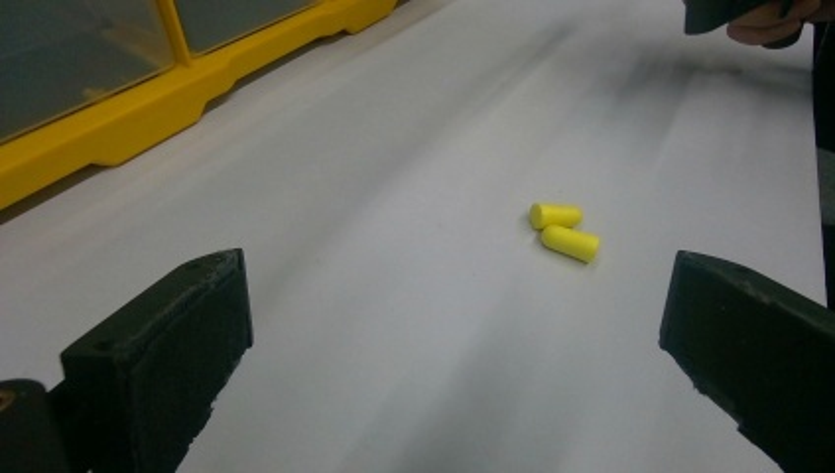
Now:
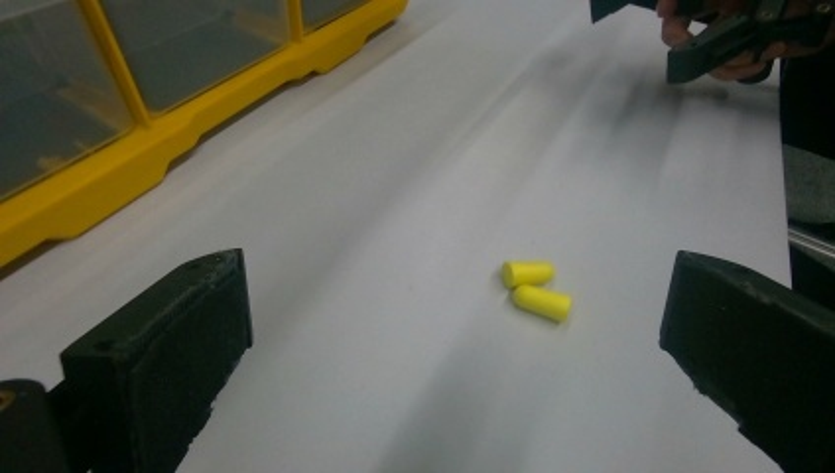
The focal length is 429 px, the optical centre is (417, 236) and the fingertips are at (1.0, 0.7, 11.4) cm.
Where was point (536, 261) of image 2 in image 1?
[564, 204]
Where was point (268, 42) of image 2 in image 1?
out of view
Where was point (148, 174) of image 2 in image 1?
[187, 111]
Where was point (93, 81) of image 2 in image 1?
[139, 21]
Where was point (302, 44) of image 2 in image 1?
[335, 1]
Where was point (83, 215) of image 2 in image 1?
[125, 144]
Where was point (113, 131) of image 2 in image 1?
[154, 67]
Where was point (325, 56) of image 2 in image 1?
[357, 15]
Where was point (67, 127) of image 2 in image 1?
[110, 62]
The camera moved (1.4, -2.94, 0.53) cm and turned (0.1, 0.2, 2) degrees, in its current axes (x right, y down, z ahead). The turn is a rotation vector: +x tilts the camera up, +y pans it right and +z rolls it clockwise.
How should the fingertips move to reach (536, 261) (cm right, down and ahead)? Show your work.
Match in image 1: (564, 204)
Lens distortion: small
Corrected for the turn = (564, 204) rotated by (-0.1, -0.2, -2) degrees = (561, 200)
Disparity in y = 200 - 261 = -61 px
Pixels from centre = 200 - 236 = -36 px
Depth = (focal length * move down - pixels from centre * move ahead) / disparity = (429 * (-2.94) - (-36) * 0.53) / (-61) = (-1261.26 - (-19.08)) / (-61) = -1242.18 / (-61) = 20.4 cm
Right of the camera = (x - centre x) * depth / focal length = (536 - 417) * 20.4 / 429 = 5.7 cm
Down from the camera = (y - centre y) * depth / focal length = (261 - 236) * 20.4 / 429 = 1.2 cm
Offset = (right, down, depth) - fingertips = (5.7, 1.2, 20.4) - (1.0, 0.7, 11.4) = (4.7, 0.5, 9.0) cm
Between the fingers? no
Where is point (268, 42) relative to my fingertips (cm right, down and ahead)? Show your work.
Match in image 1: out of view, so can't triangulate
Depth: about 27.2 cm
Right of the camera = (x - centre x) * depth / focal length = (268 - 417) * 27.2 / 429 = -9.4 cm
Down from the camera = (y - centre y) * depth / focal length = (42 - 236) * 27.2 / 429 = -12.3 cm
Offset = (right, down, depth) - fingertips = (-9.4, -12.3, 27.2) - (1.0, 0.7, 11.4) = (-10.4, -13.0, 15.8) cm
Between the fingers? no
